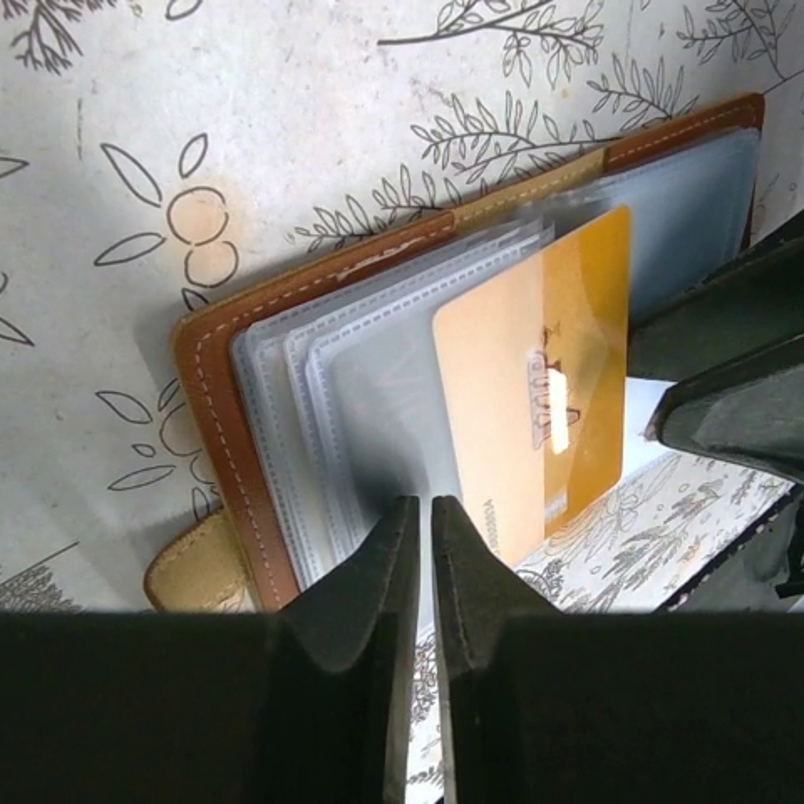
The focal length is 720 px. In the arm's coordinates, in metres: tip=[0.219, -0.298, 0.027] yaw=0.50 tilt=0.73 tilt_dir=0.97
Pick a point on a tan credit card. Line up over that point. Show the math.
Tan credit card: at (530, 334)
Spot straight below the gripper: (421, 496)
Error right in the picture ≈ 0.028 m
Error up in the picture ≈ 0.029 m
Picture right, in the arm's axes = (cos(yaw), sin(yaw)) = (cos(0.50), sin(0.50)) = (0.878, 0.479)
Picture up, in the arm's axes = (-sin(yaw), cos(yaw)) = (-0.479, 0.878)
Move = error right * picture right + error up * picture up = 0.028 * (0.878, 0.479) + 0.029 * (-0.479, 0.878) = (0.011, 0.039) m
Target = tip + move = (0.219, -0.298) + (0.011, 0.039) = (0.230, -0.259) m
Length of the move = sqrt(0.011^2 + 0.039^2) = 0.041 m
Lined up to begin with (within 0.02 m)? 0.041 >= 0.02, so no
